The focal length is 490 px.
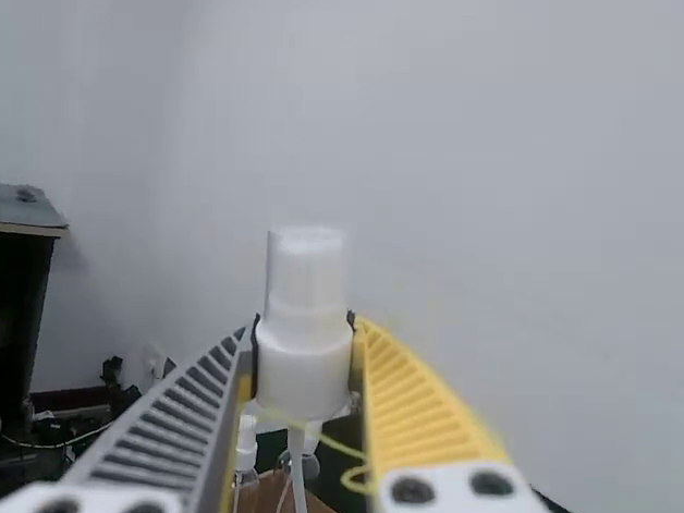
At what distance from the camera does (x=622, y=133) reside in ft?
1.836

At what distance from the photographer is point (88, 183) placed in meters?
1.312

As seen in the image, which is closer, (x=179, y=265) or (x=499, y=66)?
(x=499, y=66)

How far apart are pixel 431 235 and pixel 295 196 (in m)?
0.307

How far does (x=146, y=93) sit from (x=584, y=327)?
1143 mm

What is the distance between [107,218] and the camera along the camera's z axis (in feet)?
4.314

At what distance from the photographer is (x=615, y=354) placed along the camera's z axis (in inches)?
21.61

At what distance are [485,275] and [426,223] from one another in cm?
11.6

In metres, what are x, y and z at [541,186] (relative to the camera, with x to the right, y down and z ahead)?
(0.244, -0.085, 0.613)

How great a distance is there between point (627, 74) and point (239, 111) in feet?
2.386

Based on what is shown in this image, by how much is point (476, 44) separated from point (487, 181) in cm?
19.6

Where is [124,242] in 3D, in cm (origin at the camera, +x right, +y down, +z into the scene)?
(-58.4, -3.8, 131.6)

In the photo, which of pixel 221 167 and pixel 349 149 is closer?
pixel 349 149

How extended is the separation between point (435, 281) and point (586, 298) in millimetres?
194

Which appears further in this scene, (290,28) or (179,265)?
(179,265)

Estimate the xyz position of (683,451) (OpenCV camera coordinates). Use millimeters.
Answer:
(340, 194, 503)

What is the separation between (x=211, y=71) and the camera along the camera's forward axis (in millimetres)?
1110

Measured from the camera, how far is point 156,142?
4.100ft

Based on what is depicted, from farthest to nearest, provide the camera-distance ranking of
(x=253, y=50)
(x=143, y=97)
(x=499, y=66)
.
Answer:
(x=143, y=97) → (x=253, y=50) → (x=499, y=66)

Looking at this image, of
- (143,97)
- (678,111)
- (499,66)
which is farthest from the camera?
(143,97)

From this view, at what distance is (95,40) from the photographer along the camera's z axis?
1.327m

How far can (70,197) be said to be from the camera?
139.3 cm

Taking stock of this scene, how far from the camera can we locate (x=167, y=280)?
1.221 meters
